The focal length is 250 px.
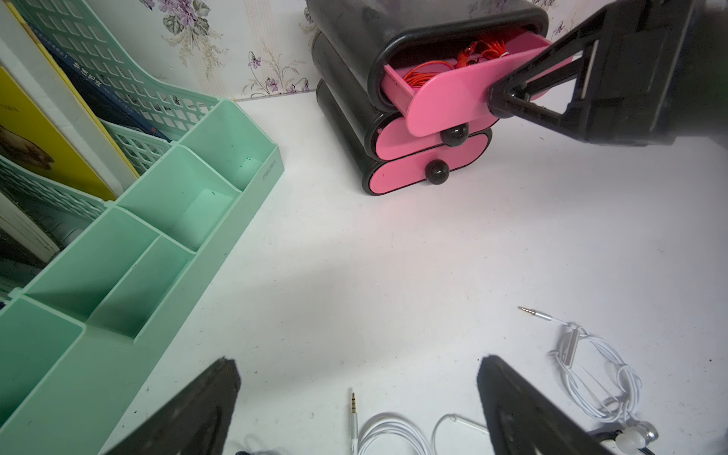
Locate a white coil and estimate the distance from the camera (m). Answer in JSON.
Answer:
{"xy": [395, 429], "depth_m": 0.219}

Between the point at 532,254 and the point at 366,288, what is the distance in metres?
0.209

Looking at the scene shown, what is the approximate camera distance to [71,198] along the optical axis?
0.249 metres

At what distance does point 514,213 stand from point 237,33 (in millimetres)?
493

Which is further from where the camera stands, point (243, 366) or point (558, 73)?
point (243, 366)

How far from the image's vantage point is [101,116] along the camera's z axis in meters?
0.303

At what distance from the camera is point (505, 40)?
0.255 m

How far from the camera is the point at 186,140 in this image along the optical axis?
0.270 meters

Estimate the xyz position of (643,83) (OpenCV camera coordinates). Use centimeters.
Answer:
(14.3, -6.6, 12.8)

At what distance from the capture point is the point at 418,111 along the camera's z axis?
214mm

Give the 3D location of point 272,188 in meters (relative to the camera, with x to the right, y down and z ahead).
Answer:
(-0.119, -0.046, 0.348)

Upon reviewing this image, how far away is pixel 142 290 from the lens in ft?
0.764

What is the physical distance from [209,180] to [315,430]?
263 millimetres

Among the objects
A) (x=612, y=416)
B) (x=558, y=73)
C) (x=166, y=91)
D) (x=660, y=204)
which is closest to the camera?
(x=558, y=73)

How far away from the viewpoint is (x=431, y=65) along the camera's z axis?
24.5 cm

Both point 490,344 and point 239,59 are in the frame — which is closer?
point 490,344

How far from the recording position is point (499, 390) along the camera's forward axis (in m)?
0.083

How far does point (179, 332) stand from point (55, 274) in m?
0.102
